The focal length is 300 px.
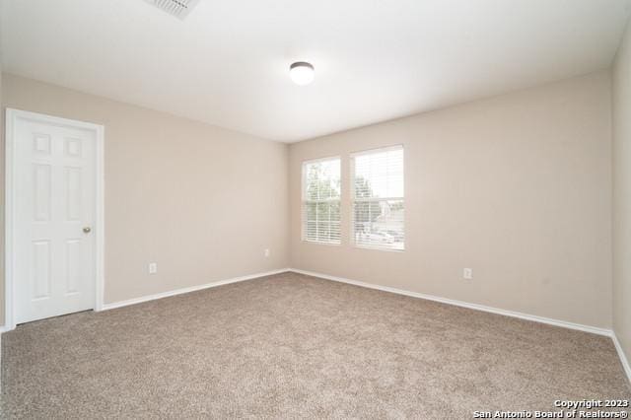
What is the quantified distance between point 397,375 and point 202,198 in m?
3.48

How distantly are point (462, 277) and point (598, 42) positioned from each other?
2.51m

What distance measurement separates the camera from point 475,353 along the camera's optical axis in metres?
2.40

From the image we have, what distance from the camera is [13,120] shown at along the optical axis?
9.53 ft

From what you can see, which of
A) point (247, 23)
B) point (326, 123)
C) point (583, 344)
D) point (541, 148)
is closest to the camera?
point (247, 23)

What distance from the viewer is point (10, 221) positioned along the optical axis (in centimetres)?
287

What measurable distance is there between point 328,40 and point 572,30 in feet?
5.85

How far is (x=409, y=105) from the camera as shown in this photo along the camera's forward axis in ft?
12.2

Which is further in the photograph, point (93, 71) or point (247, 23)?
point (93, 71)

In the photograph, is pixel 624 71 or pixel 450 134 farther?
pixel 450 134

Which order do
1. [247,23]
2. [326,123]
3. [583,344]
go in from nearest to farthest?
1. [247,23]
2. [583,344]
3. [326,123]

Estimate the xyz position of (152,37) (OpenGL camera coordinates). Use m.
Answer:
(-1.25, 1.32, -2.30)

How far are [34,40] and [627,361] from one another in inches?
197

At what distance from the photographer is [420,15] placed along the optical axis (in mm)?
2051

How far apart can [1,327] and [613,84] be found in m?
5.95

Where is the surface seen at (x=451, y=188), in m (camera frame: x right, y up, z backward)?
(1.68, 0.26, -3.72)

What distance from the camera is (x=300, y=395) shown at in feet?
6.11

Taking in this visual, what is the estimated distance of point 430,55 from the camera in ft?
8.38

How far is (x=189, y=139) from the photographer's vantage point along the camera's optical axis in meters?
4.26

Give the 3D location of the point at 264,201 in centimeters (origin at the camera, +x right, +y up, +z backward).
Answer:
(-90, 15, -532)

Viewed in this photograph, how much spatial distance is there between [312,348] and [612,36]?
3.38m

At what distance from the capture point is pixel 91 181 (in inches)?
134

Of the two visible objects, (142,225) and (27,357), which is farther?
(142,225)
